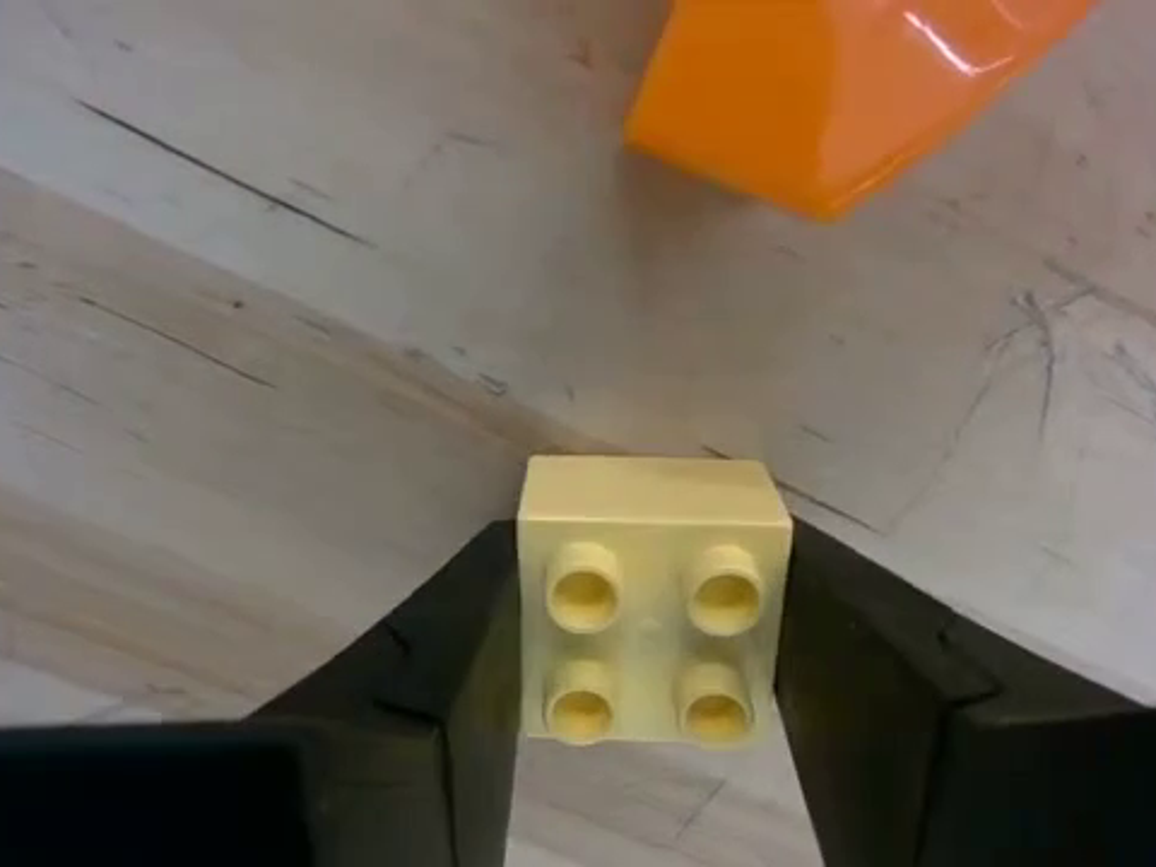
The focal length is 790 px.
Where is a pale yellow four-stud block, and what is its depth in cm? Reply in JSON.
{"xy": [653, 632], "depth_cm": 9.5}
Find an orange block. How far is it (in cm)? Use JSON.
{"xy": [851, 87], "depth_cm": 6.3}
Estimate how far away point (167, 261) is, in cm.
10.1
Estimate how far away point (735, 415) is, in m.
0.105
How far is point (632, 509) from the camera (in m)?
0.093
